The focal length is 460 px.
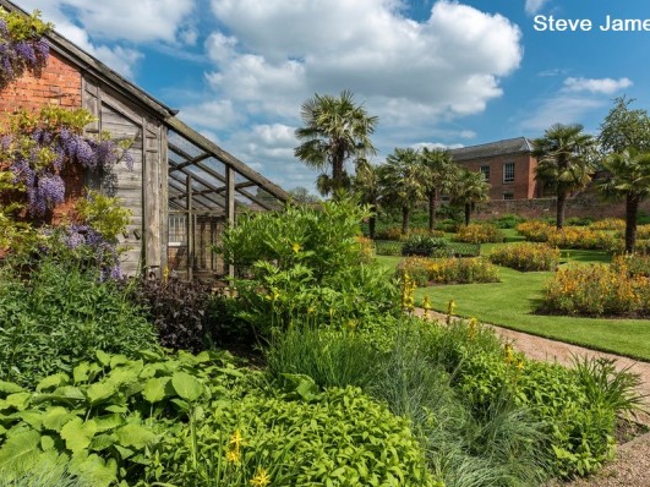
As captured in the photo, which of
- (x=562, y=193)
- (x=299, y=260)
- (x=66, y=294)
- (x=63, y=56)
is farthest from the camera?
(x=562, y=193)

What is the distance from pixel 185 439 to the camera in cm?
252

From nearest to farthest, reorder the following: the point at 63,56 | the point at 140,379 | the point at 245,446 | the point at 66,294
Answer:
1. the point at 245,446
2. the point at 140,379
3. the point at 66,294
4. the point at 63,56

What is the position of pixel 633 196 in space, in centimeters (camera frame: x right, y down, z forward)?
(1184, -181, 1770)

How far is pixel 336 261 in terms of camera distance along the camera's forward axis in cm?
534

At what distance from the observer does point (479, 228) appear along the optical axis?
95.4 feet

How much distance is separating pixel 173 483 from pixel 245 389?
125 cm

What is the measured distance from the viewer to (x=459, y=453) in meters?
3.12

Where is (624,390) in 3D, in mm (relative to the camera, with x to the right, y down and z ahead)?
(2651, 1304, 4077)

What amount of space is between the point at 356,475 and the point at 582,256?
67.8 feet

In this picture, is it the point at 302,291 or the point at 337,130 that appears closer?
the point at 302,291

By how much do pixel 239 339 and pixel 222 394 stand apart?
230cm

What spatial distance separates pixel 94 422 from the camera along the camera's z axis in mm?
2596

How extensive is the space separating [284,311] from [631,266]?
42.5ft

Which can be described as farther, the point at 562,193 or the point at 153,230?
the point at 562,193

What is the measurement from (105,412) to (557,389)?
3414 millimetres

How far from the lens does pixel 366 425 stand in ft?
8.58

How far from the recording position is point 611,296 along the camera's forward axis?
9159mm

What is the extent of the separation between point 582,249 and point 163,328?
75.1 ft

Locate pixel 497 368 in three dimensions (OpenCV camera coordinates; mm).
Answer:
(1457, 1059, 3903)

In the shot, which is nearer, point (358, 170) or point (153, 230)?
point (153, 230)

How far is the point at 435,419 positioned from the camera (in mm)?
3216

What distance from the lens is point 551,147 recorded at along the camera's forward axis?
28185 millimetres
